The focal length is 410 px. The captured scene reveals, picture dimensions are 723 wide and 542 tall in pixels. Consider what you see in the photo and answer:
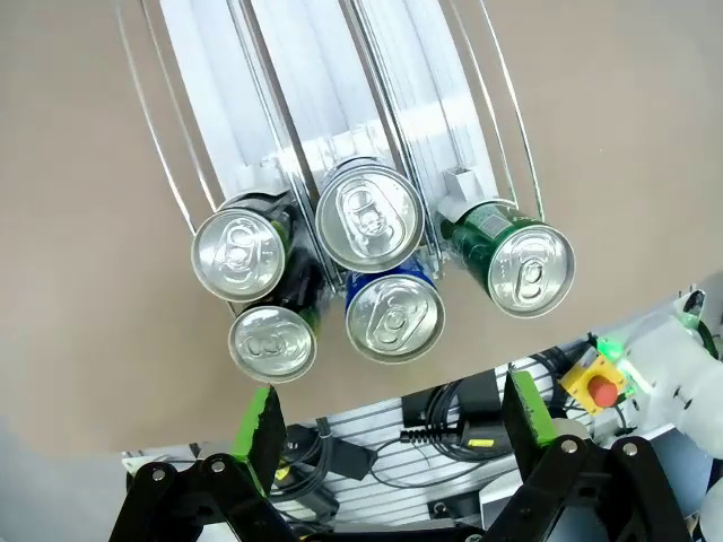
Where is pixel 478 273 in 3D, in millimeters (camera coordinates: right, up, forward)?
(64, 1, 218)

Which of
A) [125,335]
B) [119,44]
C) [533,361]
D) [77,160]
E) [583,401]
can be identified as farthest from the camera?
[533,361]

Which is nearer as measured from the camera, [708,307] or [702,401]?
[702,401]

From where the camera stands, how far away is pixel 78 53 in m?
0.27

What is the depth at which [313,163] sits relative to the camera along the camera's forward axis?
0.31m

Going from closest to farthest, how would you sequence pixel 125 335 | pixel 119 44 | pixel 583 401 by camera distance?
pixel 119 44 → pixel 125 335 → pixel 583 401

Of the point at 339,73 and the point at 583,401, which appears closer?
the point at 339,73

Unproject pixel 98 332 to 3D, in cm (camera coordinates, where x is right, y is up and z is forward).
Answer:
(-27.3, -5.9, 36.3)

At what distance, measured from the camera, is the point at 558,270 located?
0.20 meters

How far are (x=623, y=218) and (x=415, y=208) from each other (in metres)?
0.28

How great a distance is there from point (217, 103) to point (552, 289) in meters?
0.28

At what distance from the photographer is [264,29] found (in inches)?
10.79

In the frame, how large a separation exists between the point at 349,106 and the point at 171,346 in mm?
277

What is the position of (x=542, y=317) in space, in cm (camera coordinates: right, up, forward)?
(17.8, -4.1, 37.3)

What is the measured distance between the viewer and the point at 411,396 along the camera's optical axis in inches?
21.71

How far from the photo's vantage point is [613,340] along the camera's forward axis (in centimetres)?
54.8

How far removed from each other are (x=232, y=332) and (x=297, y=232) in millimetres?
118

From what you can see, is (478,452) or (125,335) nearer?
(125,335)

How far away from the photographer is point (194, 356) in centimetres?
37.4

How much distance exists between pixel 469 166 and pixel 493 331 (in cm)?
15.9

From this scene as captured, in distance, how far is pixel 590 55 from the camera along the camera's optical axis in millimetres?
289

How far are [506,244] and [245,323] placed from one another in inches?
5.89

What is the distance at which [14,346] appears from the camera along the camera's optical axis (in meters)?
0.37
